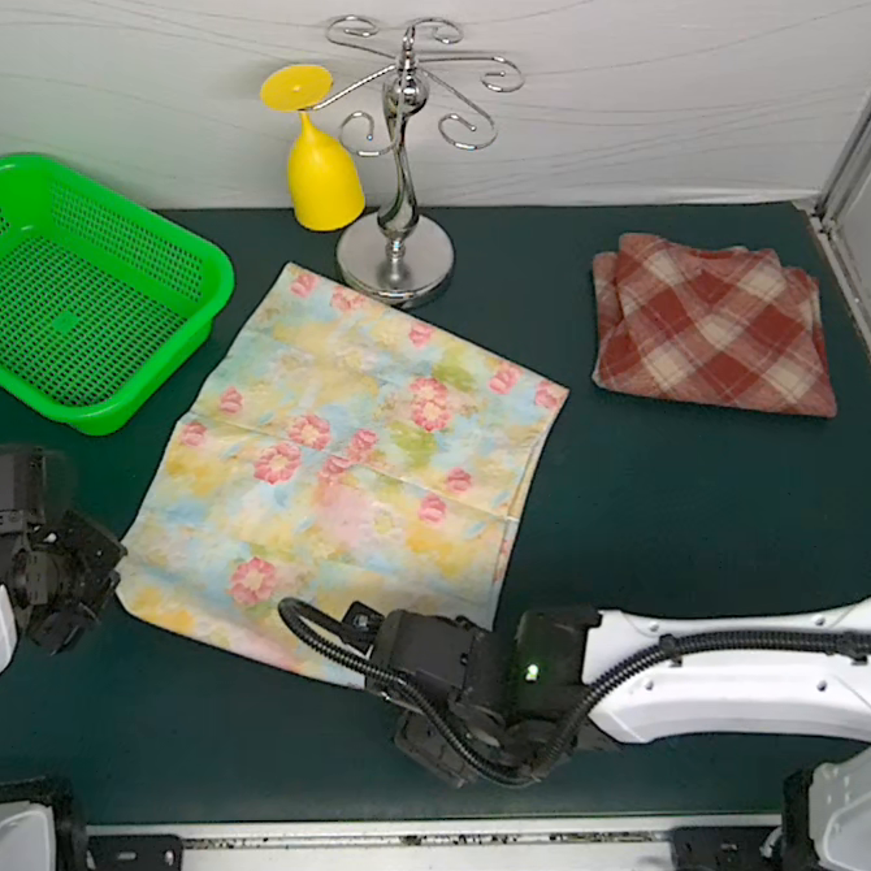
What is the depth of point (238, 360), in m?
1.09
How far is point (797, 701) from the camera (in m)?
0.48
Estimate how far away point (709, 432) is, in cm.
104.3
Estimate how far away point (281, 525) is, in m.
0.94
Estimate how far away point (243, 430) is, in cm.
102.2
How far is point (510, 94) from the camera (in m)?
0.97
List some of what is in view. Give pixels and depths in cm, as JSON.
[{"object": "red plaid skirt", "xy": [715, 324], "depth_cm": 109.6}, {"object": "yellow plastic goblet", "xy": [325, 183], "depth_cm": 104.1}, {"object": "chrome cup holder stand", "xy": [402, 252], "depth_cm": 116.9}, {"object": "green plastic basket", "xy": [55, 284], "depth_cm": 115.2}]
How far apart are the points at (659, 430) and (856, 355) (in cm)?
27.4
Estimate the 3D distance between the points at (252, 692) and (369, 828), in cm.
14.8
